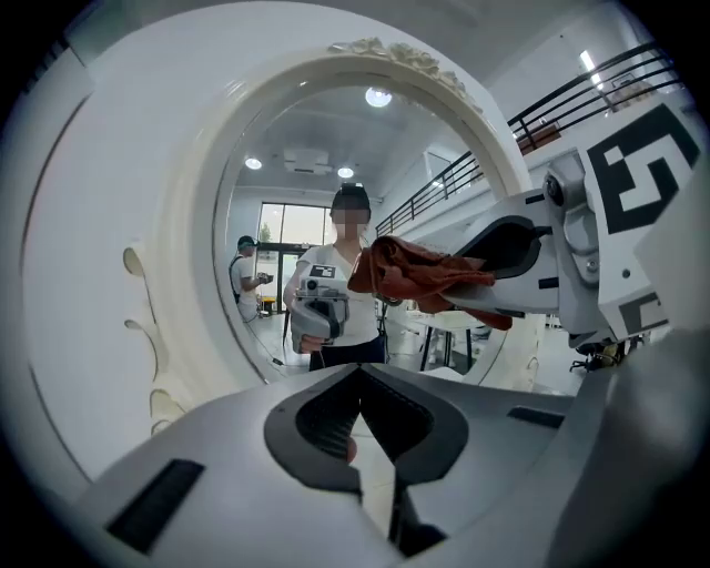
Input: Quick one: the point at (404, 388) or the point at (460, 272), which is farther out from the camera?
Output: the point at (460, 272)
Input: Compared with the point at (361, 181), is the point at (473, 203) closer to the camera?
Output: yes
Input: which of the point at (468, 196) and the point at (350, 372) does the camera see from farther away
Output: the point at (468, 196)
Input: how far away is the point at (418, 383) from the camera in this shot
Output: approximately 7.6 cm
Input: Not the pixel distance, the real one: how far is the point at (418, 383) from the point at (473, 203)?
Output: approximately 336.8 cm
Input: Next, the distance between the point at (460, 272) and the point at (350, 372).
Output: approximately 10.2 cm
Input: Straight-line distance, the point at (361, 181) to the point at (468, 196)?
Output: approximately 448.9 cm
